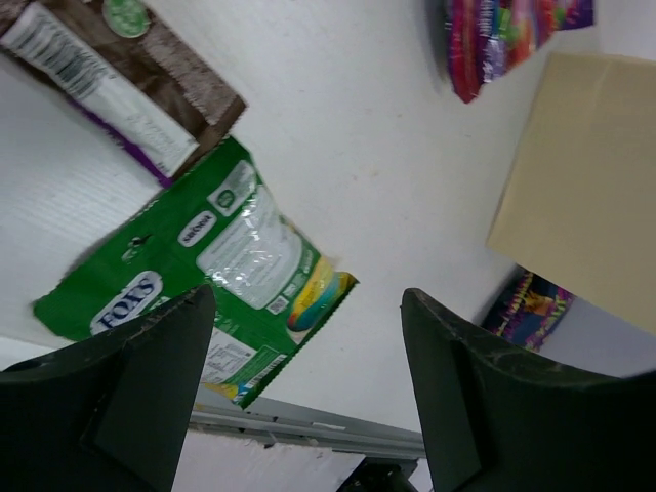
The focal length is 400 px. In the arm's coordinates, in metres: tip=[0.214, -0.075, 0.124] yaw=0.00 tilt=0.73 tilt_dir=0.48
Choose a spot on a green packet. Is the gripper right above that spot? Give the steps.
Green packet: at (215, 230)
Where the gripper would land: (202, 207)
Gap right in the image ≈ 0.003 m
Gap up in the image ≈ -0.011 m
Image right, in the arm's axes = (cos(yaw), sin(yaw)) = (cos(0.00), sin(0.00)) = (1.000, 0.000)
Image up, in the arm's axes = (-sin(yaw), cos(yaw)) = (0.000, 1.000)
Move = gap right × image right + gap up × image up = 0.003 × (1.000, 0.000) + (-0.011) × (0.000, 1.000) = (0.003, -0.011) m
Goal = tip + move = (0.214, -0.075) + (0.003, -0.011) = (0.217, -0.086) m
Distance to move = √(0.003² + (-0.011)²) = 0.011 m
Lined up (within 0.02 m)? 0.011 < 0.02, so yes
